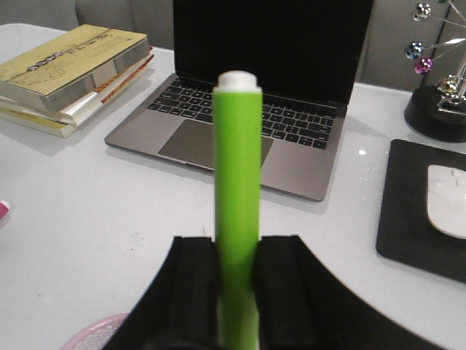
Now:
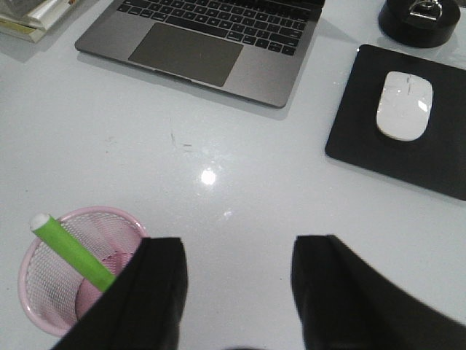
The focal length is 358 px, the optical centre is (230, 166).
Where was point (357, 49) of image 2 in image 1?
[389, 144]
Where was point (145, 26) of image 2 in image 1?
[175, 123]
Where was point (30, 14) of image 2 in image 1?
[63, 111]
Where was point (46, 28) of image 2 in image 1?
[77, 124]
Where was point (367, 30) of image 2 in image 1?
[395, 126]
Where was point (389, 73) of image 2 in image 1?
[429, 166]
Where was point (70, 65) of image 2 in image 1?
[99, 159]
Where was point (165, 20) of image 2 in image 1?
[195, 117]
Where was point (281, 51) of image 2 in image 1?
[312, 145]
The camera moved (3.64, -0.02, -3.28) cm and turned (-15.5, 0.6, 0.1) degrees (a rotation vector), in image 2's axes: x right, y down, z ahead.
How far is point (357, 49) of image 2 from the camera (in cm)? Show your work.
Same point in image 1: (389, 144)
Lens distortion: small
With the camera's turn undone = (389, 144) rotated by (15.5, -0.6, -0.1) degrees = (393, 43)
Disparity in x = 393 − 357 = 36 px
Pixels from centre = 393 − 230 = 163 px
Depth = (focal length × move right − pixels from centre × move ahead) / disparity = (358 × 3.64 − 163 × (-3.28)) / 36 = (1303.12 − (-534.64)) / 36 = 1837.76 / 36 = 51.0 cm
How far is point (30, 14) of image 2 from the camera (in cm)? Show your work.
Same point in image 1: (63, 111)
Lens distortion: small
With the camera's turn undone = (63, 111) rotated by (15.5, -0.6, -0.1) degrees = (44, 5)
Disparity in x = 44 − 30 = 14 px
Pixels from centre = 44 − 230 = -186 px
Depth = (focal length × move right − pixels from centre × move ahead) / disparity = (358 × 3.64 − (-186) × (-3.28)) / 14 = (1303.12 − 610.08) / 14 = 693.04 / 14 = 49.5 cm
